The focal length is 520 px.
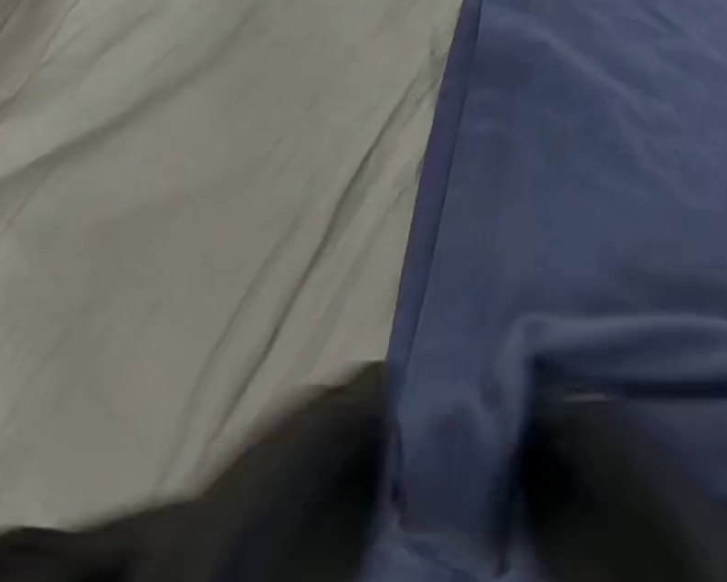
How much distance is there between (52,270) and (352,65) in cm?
14.9

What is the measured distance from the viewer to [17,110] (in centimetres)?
21.1

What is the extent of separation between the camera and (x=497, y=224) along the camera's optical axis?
0.580 ft

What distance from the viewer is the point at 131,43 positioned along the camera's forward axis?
213 millimetres

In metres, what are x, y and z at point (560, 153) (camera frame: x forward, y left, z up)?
(0.181, -0.074, 0.051)

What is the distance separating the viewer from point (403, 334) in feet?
0.562

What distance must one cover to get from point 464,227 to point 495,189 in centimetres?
1.9

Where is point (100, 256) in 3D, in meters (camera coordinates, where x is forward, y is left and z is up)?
(0.189, 0.102, 0.008)

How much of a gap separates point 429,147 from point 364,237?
4.2 centimetres

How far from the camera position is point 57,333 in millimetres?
183

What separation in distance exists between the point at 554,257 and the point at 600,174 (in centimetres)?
4.0

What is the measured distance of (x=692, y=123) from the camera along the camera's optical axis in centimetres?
17.9

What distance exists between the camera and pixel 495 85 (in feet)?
0.623

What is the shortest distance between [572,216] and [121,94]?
0.196 metres

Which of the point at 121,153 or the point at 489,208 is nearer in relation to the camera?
the point at 489,208

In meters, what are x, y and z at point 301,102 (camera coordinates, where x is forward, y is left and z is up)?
(0.196, 0.026, 0.073)

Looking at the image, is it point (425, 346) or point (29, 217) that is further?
point (29, 217)

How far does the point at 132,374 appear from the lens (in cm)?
17.7

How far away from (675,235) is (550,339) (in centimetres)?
6.6

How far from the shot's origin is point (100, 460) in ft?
0.559

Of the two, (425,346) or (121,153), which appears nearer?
(425,346)
